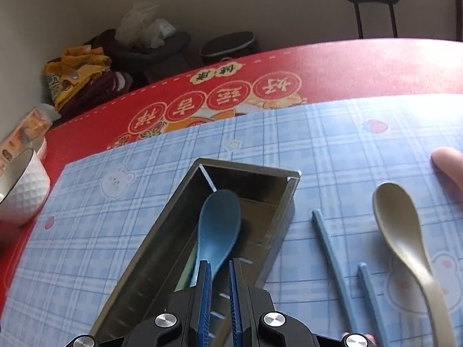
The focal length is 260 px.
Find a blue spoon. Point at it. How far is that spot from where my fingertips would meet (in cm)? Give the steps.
Where the fingertips would meet: at (219, 280), depth: about 12.9 cm
Blue spoon: at (221, 211), depth: about 21.8 cm
Forward = object depth - fingertip depth = 21.8 - 12.9 = 8.9 cm
Right of the fingertips: about 0.2 cm
Down from the fingertips: about -3.3 cm
Straight-line distance = sqrt(forward^2 + right^2 + down^2) = sqrt(8.9^2 + 0.2^2 + (-3.3)^2) = 9.5 cm
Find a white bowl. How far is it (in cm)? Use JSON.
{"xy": [18, 196], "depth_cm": 33.3}
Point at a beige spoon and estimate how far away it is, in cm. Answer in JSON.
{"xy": [395, 211], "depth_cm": 16.2}
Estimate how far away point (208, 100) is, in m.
0.377
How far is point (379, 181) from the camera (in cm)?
19.8
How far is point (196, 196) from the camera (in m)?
0.234
